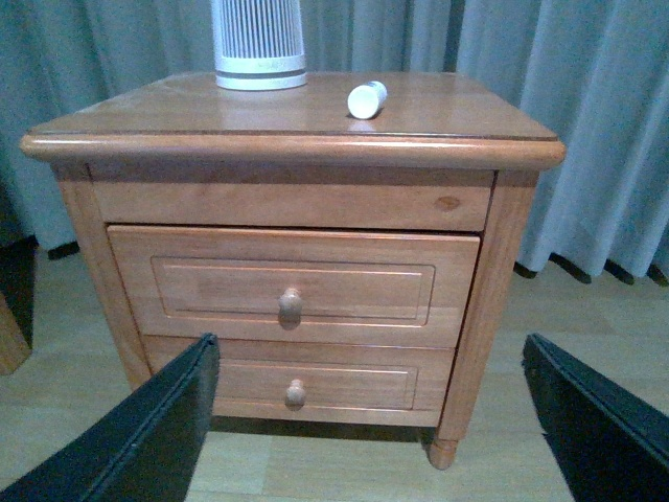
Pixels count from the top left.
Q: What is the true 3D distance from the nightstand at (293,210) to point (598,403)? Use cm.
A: 34.4
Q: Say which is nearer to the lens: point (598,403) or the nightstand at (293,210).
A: point (598,403)
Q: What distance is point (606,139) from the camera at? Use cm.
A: 90.2
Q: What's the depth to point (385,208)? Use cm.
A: 39.3
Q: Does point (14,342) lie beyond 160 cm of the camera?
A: no
